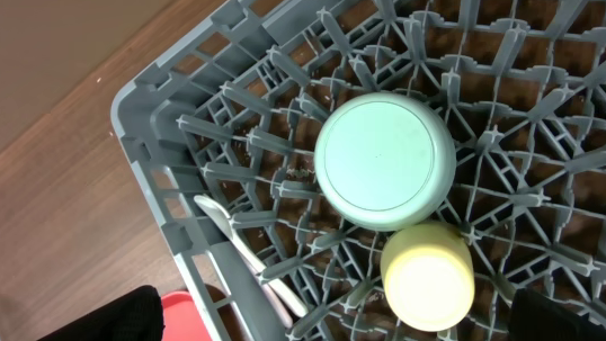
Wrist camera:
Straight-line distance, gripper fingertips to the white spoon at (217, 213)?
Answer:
11.2 in
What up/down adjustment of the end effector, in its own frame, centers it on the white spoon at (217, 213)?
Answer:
4.5 in down
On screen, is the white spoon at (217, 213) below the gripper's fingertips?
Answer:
no
